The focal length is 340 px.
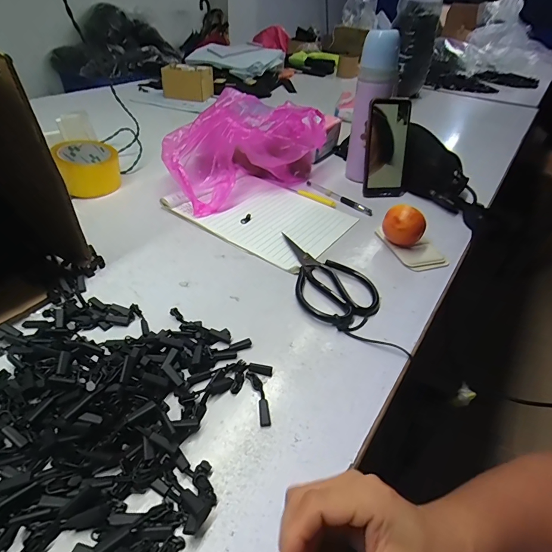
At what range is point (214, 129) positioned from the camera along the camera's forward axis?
1.832 feet

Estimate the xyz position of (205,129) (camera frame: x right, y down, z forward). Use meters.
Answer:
(-0.115, -0.241, 0.567)

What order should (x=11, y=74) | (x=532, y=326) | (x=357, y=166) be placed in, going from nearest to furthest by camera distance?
(x=11, y=74), (x=357, y=166), (x=532, y=326)

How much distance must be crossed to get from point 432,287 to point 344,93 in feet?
2.536

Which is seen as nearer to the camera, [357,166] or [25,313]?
[25,313]

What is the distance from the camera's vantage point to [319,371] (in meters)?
0.351

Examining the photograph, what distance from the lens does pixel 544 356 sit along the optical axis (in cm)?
175.7

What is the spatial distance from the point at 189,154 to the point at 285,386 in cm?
41.4

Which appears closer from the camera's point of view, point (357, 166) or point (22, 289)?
point (22, 289)

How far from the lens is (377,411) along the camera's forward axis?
0.319 meters

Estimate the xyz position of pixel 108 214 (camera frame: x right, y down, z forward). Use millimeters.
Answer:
(-271, -99, 556)

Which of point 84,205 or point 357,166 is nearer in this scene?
point 84,205

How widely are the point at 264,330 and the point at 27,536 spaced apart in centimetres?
24.7

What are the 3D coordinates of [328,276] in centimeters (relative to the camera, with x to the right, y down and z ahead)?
(7.0, 0.1, 45.8)

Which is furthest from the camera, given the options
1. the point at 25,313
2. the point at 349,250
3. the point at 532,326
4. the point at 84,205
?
the point at 532,326

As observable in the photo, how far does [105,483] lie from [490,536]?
26.7 cm

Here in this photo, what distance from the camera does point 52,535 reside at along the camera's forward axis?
0.233m

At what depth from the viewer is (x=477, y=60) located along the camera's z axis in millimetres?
1781

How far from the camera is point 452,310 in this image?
6.172 ft

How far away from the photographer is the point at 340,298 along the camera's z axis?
0.420m

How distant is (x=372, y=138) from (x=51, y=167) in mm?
489

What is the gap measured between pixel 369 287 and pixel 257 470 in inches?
10.13

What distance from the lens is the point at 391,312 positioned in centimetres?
41.6
